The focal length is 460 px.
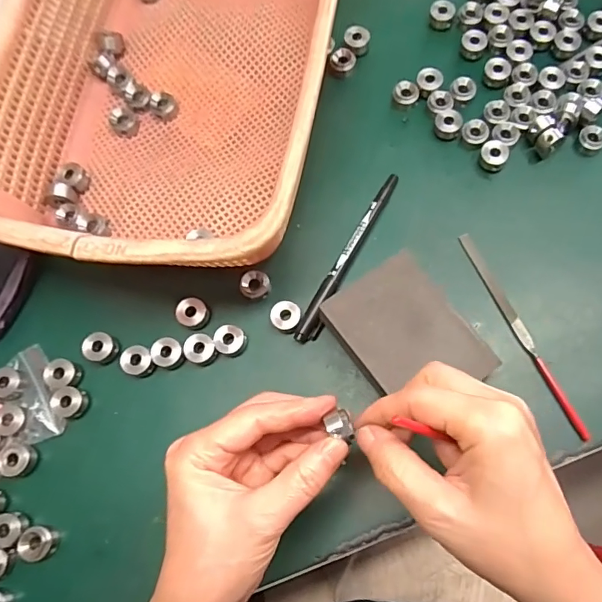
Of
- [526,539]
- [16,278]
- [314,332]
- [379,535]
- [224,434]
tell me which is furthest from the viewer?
[16,278]

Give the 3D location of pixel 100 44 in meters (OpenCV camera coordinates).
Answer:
(-0.147, -0.192, 0.400)

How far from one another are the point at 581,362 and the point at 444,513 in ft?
0.552

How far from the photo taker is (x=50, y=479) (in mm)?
320

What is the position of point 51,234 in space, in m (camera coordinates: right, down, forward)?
(-0.133, -0.034, 0.282)

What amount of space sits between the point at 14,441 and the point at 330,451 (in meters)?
0.227

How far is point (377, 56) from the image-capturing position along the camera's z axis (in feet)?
1.280

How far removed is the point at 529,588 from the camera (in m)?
0.155

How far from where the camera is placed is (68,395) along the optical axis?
31.9 centimetres

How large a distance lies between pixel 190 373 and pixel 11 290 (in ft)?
0.448

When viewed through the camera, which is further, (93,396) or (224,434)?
(93,396)

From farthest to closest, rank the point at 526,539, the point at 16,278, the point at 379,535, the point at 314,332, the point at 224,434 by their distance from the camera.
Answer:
the point at 16,278 > the point at 314,332 > the point at 379,535 > the point at 224,434 > the point at 526,539

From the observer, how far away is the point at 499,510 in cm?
16.3

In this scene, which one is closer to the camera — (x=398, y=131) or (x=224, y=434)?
(x=224, y=434)

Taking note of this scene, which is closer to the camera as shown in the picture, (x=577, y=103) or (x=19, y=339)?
(x=577, y=103)

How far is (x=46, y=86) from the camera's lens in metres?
0.375

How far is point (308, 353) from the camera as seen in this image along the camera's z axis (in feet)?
1.025

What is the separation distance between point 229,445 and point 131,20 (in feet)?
1.214

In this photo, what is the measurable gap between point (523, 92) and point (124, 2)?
0.324 metres

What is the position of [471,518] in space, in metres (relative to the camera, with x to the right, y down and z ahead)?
(0.067, 0.086, 0.166)

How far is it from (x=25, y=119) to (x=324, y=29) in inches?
8.46

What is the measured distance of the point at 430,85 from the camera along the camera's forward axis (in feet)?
1.167

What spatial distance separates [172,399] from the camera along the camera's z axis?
1.050 ft
